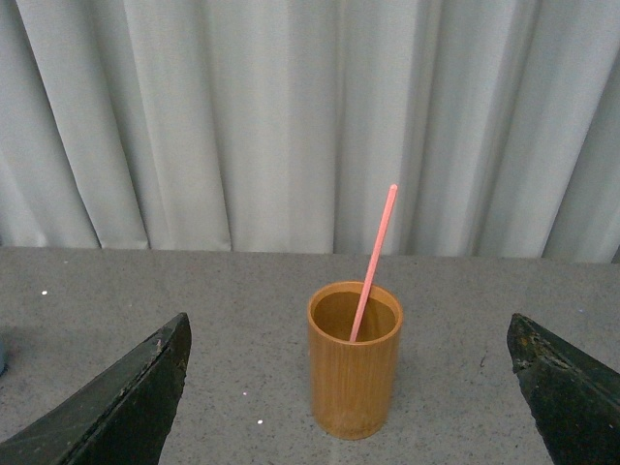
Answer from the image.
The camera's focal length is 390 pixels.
Prompt: how far left-right is the thin pink chopstick relative to the hand
Roughly is fine. Reply in plain English.
Response: Approximately 0.06 m right.

Prompt: How much distance separates the camera from the thin pink chopstick? Roughly is fine. Reply in plain English.
Response: It's 0.35 m away.

